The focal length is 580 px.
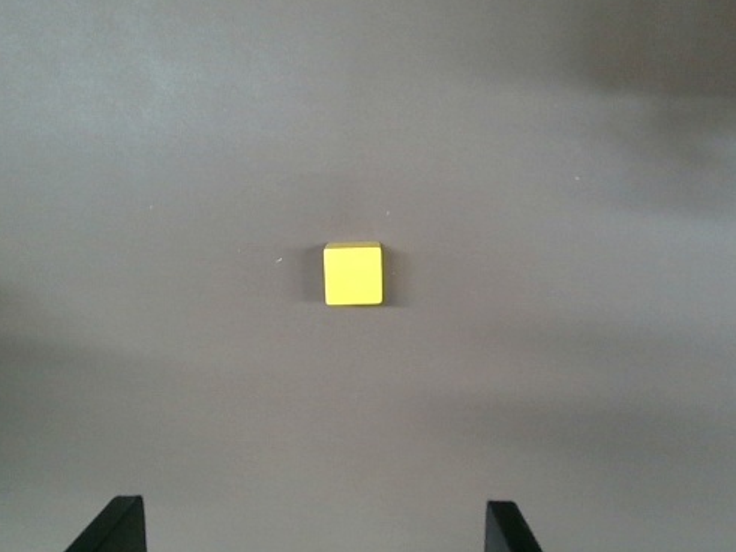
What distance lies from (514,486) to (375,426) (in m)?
0.157

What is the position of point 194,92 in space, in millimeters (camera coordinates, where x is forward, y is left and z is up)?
(531, 158, 167)

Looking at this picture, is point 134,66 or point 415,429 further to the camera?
point 415,429

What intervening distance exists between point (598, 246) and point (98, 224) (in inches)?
18.70

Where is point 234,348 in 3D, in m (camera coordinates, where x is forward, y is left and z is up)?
(0.571, 0.132, -0.072)

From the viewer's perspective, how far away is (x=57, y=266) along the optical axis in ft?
1.843

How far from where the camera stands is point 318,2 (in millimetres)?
516

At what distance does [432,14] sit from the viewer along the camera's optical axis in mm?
515

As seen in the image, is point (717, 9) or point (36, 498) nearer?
point (717, 9)

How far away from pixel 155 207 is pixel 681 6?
501 mm

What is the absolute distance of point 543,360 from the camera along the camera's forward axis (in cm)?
56.4

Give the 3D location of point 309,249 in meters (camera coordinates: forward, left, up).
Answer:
(0.553, 0.056, 0.024)

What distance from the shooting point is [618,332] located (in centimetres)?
55.7

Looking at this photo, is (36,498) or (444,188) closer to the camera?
(444,188)

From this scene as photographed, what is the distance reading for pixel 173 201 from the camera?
0.548 metres

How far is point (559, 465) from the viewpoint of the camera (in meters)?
0.582

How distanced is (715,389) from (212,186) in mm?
524

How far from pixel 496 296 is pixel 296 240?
198 millimetres

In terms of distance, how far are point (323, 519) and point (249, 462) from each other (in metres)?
0.099

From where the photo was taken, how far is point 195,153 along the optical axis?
54.0 cm

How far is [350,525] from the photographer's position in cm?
59.9
